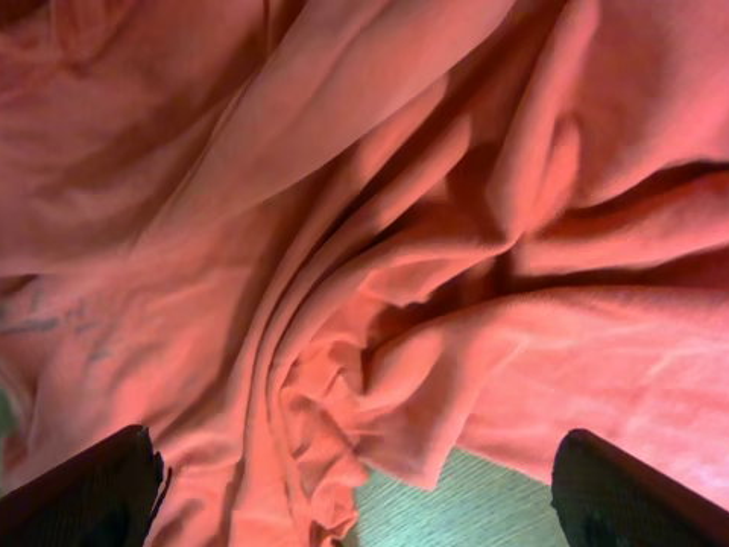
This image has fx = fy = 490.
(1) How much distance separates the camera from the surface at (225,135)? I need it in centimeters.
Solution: Around 20.0 cm.
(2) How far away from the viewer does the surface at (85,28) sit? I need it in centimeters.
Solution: The surface at (85,28) sits about 20.1 cm away.
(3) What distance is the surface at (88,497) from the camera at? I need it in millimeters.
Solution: Close to 71 mm.
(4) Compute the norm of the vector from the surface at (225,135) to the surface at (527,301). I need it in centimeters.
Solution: 13.7 cm or so.
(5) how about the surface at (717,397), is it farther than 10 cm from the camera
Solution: yes
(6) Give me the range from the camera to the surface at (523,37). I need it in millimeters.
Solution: 157 mm, roughly.
